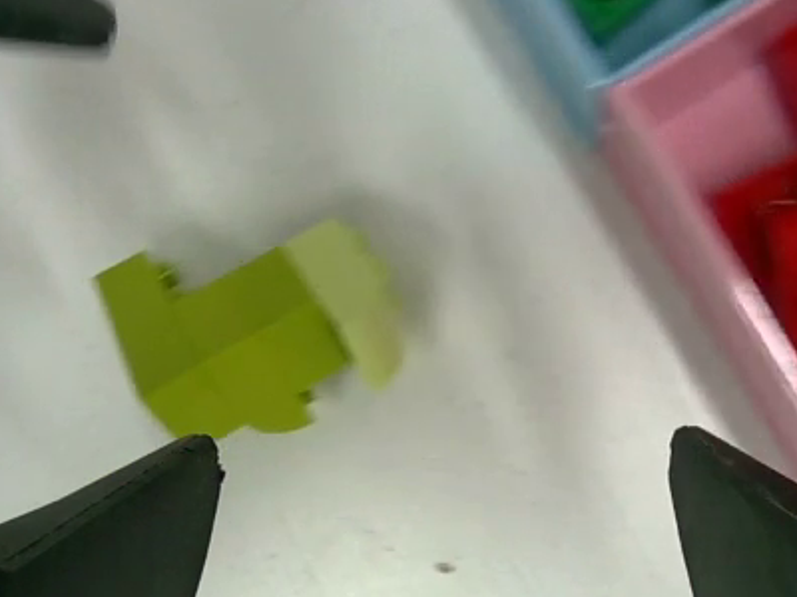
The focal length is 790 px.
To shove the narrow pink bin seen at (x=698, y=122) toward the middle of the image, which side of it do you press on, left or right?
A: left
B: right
B
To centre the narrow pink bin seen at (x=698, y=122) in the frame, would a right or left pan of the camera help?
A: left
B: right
B
